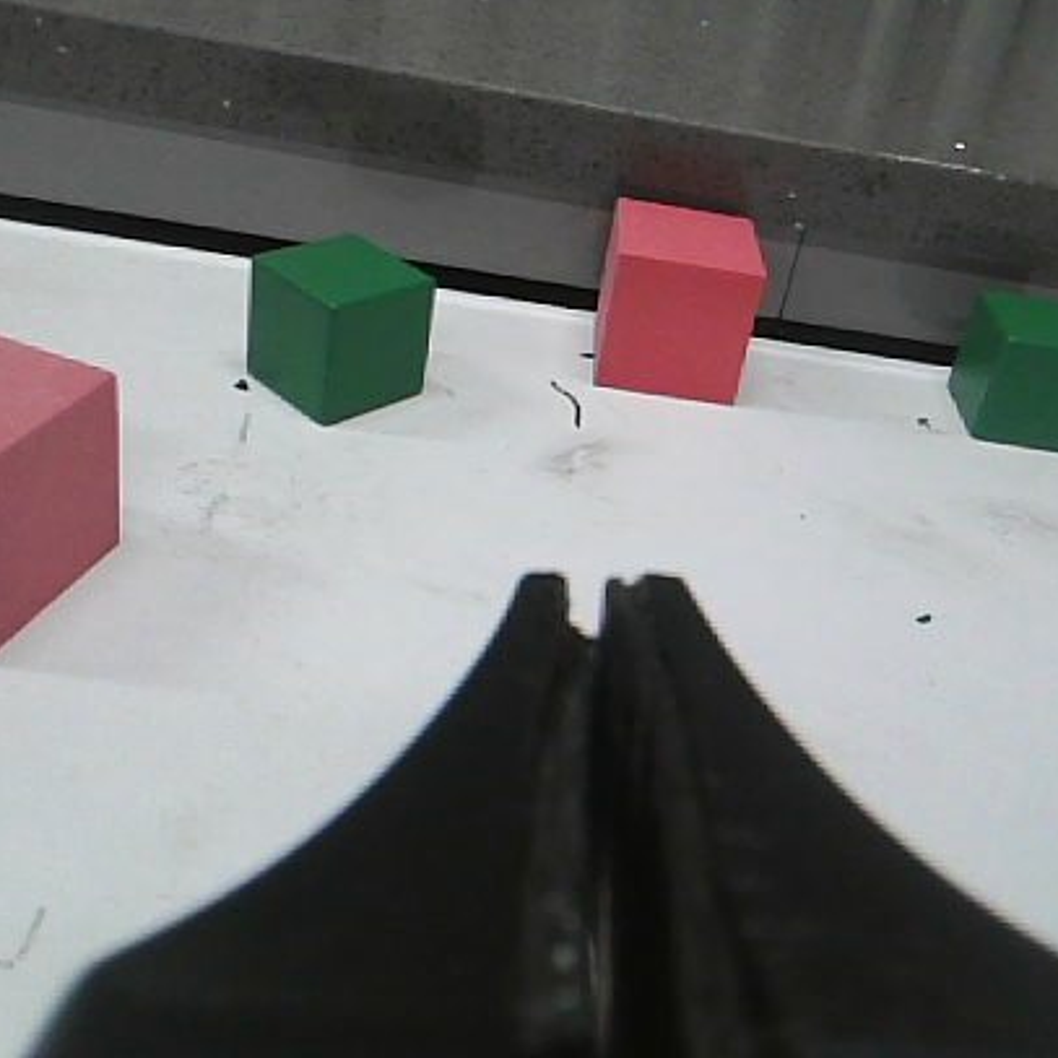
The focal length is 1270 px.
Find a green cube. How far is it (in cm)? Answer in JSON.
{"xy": [339, 310], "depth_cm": 43.7}
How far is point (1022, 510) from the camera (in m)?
0.493
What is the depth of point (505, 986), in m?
0.058
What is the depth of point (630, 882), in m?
0.091
